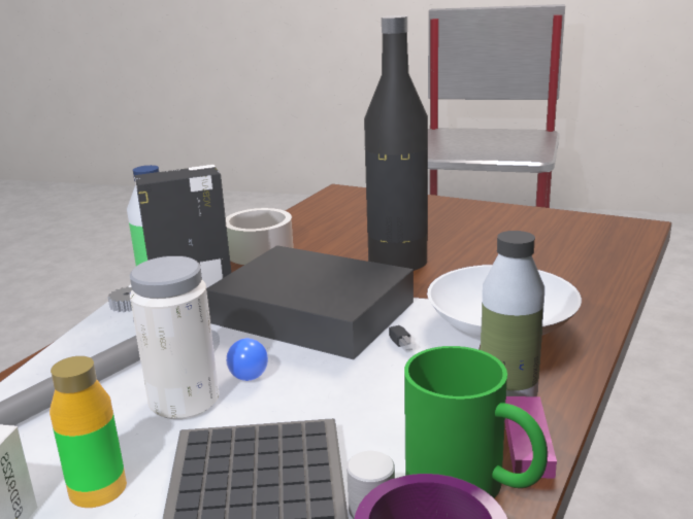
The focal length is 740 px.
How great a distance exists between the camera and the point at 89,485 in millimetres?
535

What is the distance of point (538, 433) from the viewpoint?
1.623 ft

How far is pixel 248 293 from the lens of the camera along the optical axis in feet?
2.56

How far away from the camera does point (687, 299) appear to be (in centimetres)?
230.6

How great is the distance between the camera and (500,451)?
1.746 ft

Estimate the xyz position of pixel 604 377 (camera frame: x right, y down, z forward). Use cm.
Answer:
(23.5, 10.8, 68.7)

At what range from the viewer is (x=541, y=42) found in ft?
7.71

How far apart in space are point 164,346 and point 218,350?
150 millimetres

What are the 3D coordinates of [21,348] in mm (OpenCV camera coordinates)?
(-971, 266, 2162)

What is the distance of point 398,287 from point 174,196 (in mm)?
260

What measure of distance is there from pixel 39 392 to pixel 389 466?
0.34 metres

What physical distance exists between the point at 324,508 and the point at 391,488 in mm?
58

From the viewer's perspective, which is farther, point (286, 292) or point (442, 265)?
point (442, 265)

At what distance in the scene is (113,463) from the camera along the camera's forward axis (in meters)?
0.54

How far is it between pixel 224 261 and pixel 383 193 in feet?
0.68

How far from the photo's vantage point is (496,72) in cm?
242.1

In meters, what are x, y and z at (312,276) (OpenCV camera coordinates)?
(-0.037, 0.019, 0.817)

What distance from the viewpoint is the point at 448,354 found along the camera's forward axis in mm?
561

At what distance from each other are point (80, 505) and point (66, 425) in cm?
7.1

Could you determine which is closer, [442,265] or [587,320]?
[587,320]
